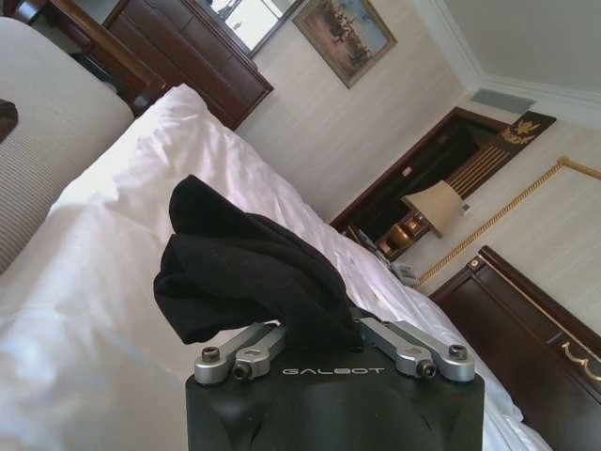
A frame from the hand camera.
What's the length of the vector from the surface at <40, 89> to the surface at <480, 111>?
approximately 3.52 metres
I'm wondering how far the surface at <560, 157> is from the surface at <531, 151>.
approximately 0.23 metres
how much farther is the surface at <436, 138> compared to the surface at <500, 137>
approximately 0.74 metres
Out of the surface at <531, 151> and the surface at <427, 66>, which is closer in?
the surface at <531, 151>
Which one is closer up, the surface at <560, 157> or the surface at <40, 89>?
the surface at <40, 89>
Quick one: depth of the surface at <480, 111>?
approximately 3.46 metres
